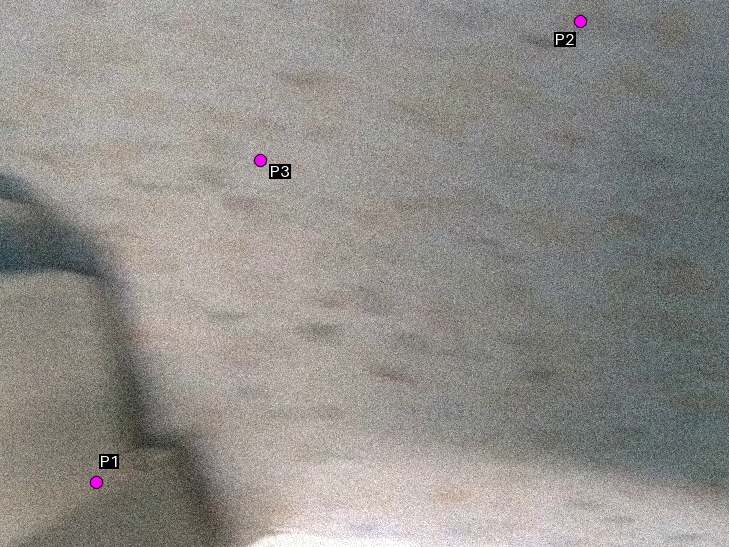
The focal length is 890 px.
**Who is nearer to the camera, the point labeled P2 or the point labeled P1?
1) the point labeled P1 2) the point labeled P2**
2) the point labeled P2

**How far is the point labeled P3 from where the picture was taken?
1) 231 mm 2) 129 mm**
2) 129 mm

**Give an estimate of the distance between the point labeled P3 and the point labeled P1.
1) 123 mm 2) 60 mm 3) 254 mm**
2) 60 mm

